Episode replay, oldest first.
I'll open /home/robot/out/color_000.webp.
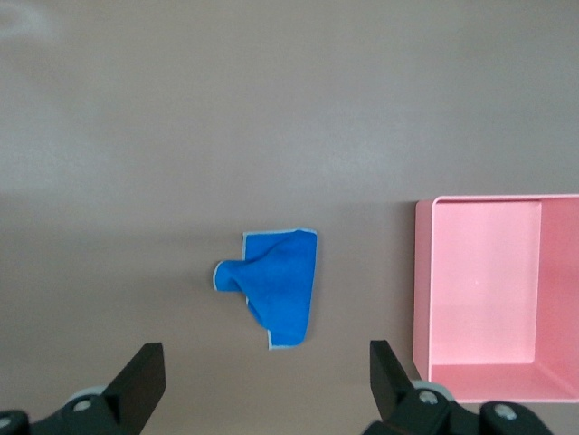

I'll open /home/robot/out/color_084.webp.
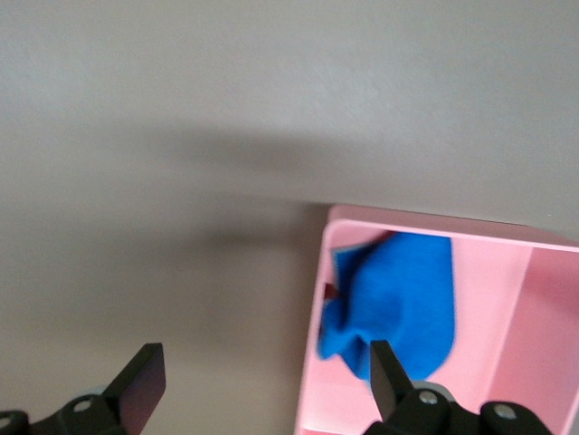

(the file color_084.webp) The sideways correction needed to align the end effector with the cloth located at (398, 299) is 124 mm to the right.
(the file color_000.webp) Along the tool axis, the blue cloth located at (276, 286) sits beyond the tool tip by 418 mm.
